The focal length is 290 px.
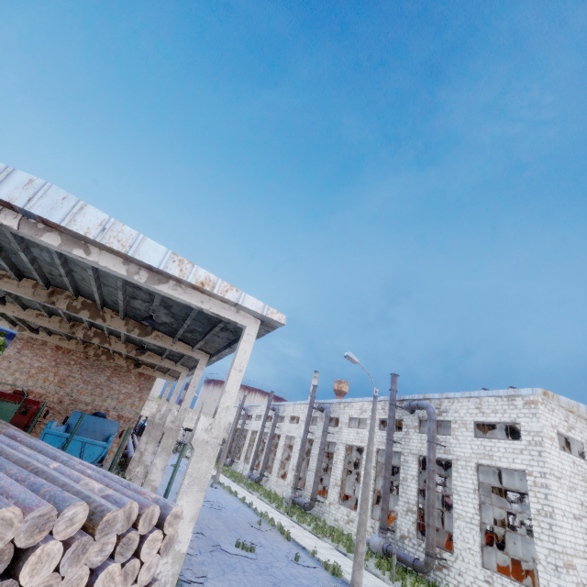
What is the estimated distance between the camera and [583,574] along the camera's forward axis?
14.1 meters

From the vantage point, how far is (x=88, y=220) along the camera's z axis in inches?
298

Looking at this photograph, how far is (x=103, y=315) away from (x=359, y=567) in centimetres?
1609

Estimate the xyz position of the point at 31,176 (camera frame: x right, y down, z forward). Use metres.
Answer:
(-6.49, -2.90, 7.28)

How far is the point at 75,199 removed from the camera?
24.9 feet

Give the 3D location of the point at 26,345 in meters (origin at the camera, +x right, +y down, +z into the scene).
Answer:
(-20.41, 3.96, 22.41)

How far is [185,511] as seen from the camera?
684 centimetres

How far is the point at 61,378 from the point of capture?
896 inches

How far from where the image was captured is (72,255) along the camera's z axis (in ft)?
25.0

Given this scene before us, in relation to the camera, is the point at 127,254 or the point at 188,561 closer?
the point at 127,254

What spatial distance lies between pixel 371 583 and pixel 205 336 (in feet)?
50.3

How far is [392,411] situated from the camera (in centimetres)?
2478

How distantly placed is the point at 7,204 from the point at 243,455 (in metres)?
52.7

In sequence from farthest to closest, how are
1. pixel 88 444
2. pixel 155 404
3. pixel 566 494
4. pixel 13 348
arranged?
pixel 155 404, pixel 13 348, pixel 566 494, pixel 88 444

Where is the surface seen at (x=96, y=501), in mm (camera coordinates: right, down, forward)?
(-2288, 2417, 3414)

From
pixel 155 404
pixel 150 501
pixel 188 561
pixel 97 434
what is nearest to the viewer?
pixel 150 501

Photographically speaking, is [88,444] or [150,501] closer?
[150,501]

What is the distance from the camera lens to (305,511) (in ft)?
100

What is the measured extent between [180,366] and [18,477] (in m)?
17.2

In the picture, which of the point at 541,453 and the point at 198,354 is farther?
the point at 541,453

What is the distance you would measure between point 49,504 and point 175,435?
1167 centimetres

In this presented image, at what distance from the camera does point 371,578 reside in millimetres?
15703

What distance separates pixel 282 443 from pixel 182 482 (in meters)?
37.4
